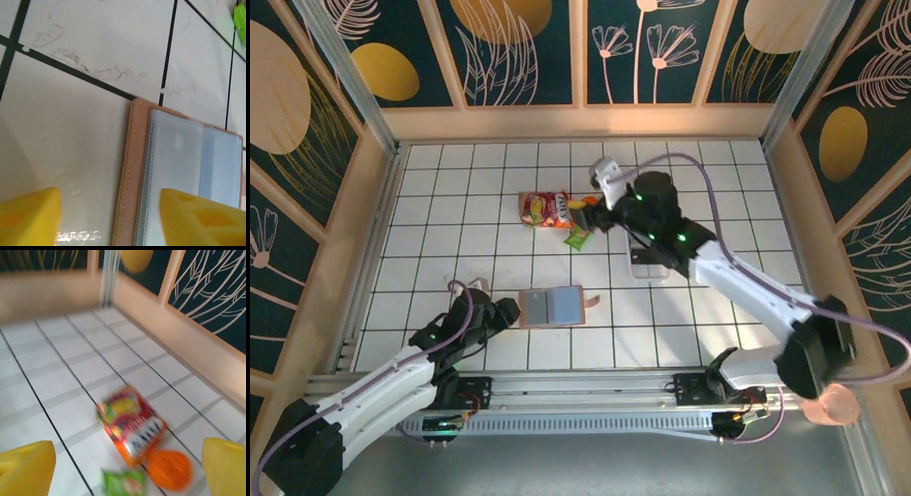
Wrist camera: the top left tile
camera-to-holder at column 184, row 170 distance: 0.143 m
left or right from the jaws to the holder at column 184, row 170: right
